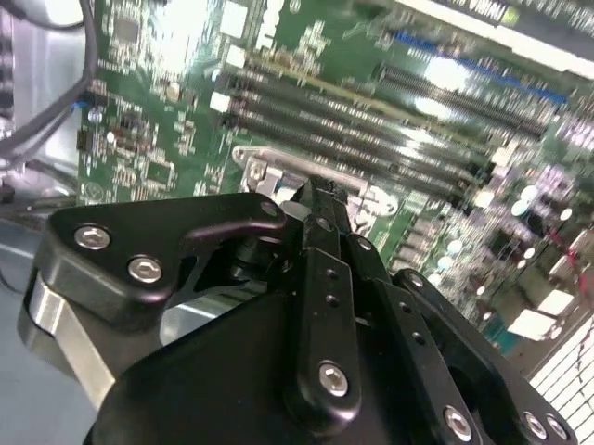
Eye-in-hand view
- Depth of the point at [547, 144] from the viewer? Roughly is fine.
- ~19 cm
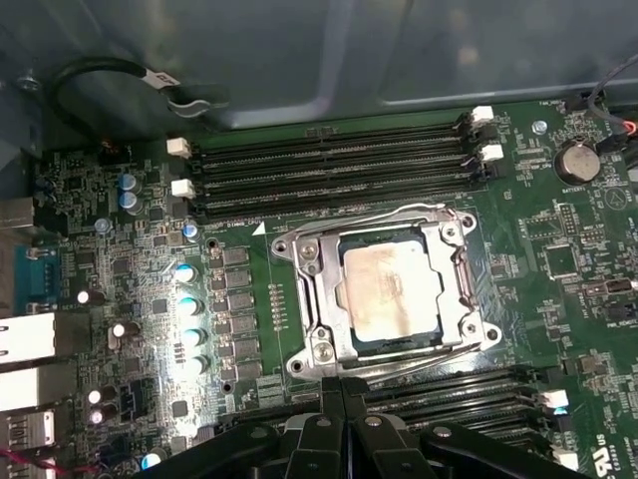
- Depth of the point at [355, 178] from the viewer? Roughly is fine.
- ~20 cm
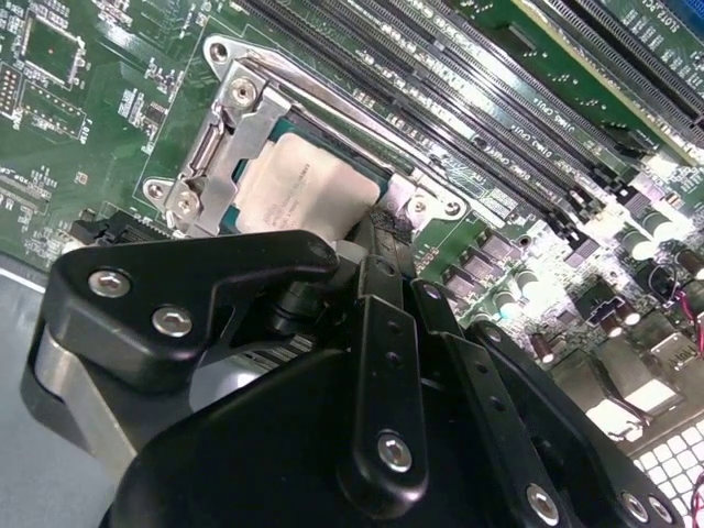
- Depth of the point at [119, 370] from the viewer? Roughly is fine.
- ~7 cm
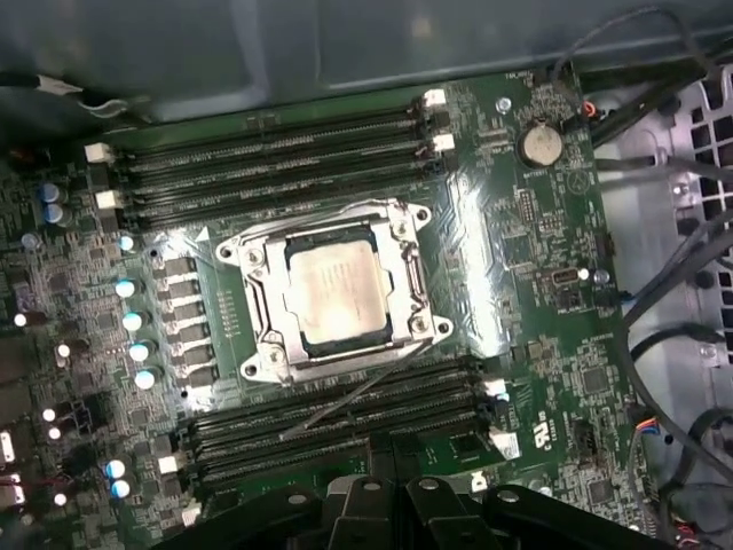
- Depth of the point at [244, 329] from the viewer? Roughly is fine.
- ~21 cm
